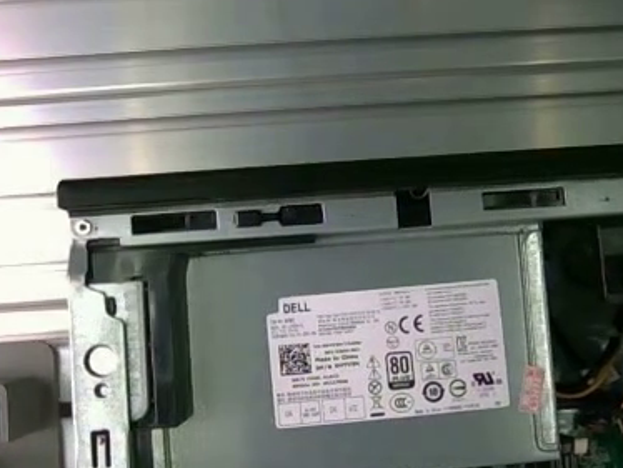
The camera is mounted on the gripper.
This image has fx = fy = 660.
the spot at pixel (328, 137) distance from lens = 15 inches
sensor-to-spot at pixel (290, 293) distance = 8 inches
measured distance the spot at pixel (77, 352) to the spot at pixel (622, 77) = 14 inches
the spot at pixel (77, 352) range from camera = 8 inches
